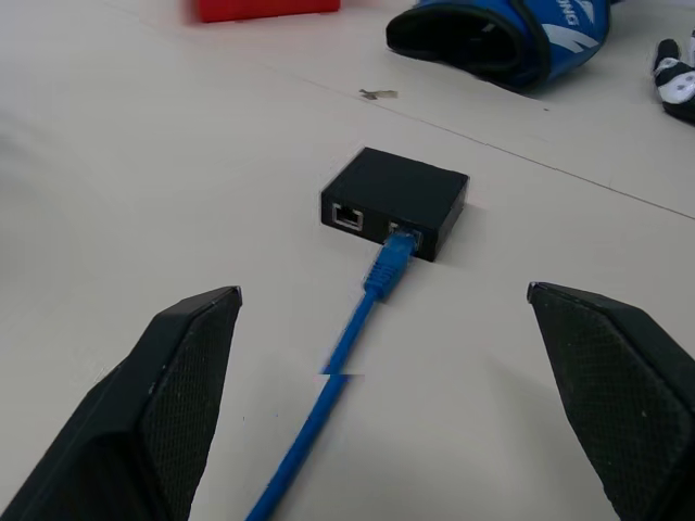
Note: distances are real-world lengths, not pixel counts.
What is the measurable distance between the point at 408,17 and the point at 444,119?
0.11 metres

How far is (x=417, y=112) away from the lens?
0.28 metres

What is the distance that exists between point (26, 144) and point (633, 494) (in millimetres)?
303

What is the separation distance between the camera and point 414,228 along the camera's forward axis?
17.6 cm

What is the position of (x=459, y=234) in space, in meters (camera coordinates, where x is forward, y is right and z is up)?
(0.195, 0.054, 0.012)

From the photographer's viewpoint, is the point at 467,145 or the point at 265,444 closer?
the point at 265,444

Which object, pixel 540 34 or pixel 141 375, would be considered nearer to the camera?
pixel 141 375

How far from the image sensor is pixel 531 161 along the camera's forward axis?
24.2 centimetres

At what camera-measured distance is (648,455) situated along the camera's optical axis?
2.46 inches

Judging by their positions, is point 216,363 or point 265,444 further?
point 265,444

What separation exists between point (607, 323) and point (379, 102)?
247mm

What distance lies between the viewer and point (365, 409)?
5.30 inches

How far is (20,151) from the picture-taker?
23.6 centimetres

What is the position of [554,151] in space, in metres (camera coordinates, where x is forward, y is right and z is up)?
(0.250, 0.125, 0.064)

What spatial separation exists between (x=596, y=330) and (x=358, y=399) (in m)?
0.08

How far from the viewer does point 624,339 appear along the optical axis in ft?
0.23

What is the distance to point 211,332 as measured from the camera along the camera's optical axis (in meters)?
0.08

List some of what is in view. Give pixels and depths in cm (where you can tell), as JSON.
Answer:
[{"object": "blue Ethernet cable", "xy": [382, 272]}, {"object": "small black box", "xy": [399, 200], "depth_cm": 18.6}]
